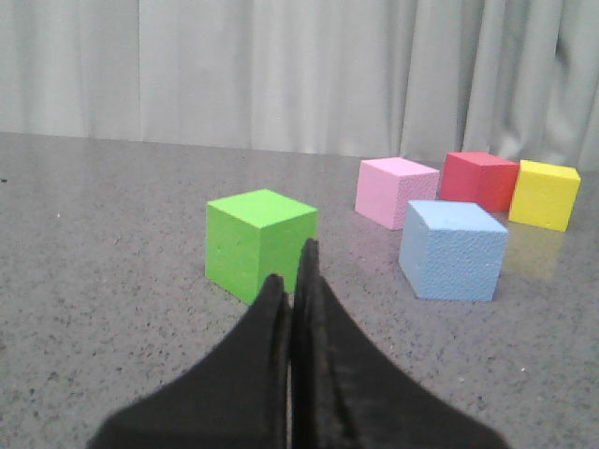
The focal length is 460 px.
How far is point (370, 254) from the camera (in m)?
0.427
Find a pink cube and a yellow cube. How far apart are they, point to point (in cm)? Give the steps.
Pink cube: at (389, 181), depth ≈ 48.1 cm
Yellow cube: at (546, 191), depth ≈ 52.0 cm
Gap in the image plane ≈ 18.2 cm
Depth gap = 52.0 - 48.1 = 3.9 cm
Distance = sqrt(gap in the image plane^2 + depth gap^2) = sqrt(18.2^2 + 3.9^2) = 18.6 cm
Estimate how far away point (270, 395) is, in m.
0.066
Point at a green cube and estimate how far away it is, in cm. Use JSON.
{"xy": [258, 229], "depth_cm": 30.8}
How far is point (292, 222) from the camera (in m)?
0.329
